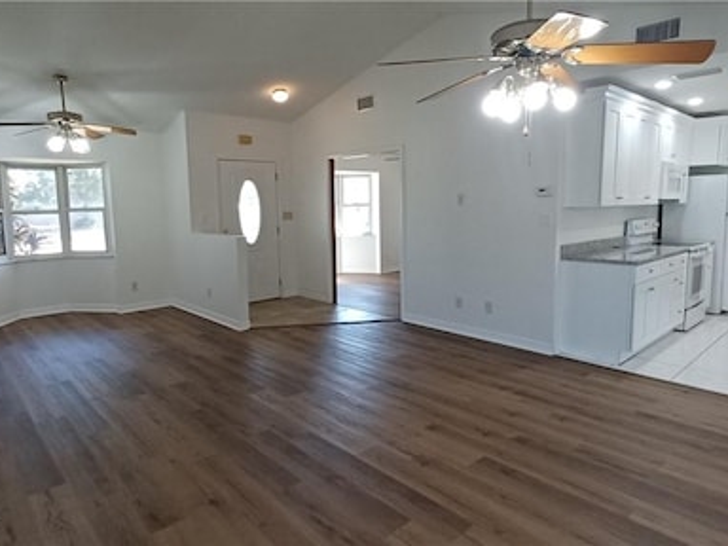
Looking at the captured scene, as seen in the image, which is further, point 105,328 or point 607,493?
point 105,328

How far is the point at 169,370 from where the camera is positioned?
4.24 metres

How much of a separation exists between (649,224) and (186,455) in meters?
5.19

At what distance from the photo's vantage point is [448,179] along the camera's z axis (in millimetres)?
5103

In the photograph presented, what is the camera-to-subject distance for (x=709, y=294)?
19.1 ft

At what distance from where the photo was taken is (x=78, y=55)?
14.1 ft

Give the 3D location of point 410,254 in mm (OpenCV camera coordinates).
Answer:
(492, -192, 5623)

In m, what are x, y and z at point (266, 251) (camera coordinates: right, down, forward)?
(-1.31, -0.29, 7.10)

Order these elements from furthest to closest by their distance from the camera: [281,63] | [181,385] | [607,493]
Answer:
1. [281,63]
2. [181,385]
3. [607,493]

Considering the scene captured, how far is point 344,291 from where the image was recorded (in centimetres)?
784

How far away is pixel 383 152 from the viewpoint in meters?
5.74

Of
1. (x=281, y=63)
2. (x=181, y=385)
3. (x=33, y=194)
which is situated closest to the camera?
(x=181, y=385)

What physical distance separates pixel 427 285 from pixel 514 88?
299 cm

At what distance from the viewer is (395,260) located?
32.0 ft

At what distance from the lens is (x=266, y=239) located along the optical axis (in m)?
7.09

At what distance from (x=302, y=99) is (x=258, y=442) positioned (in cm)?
448

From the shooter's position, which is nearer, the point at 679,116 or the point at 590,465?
the point at 590,465

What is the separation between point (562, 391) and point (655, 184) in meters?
2.54

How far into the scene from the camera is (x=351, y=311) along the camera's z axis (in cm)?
634

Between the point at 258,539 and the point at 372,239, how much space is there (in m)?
7.65

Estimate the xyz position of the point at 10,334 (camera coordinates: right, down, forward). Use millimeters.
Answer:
(-3662, 637, 5501)

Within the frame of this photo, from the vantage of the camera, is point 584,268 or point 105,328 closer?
point 584,268

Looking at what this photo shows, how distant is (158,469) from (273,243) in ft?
15.4
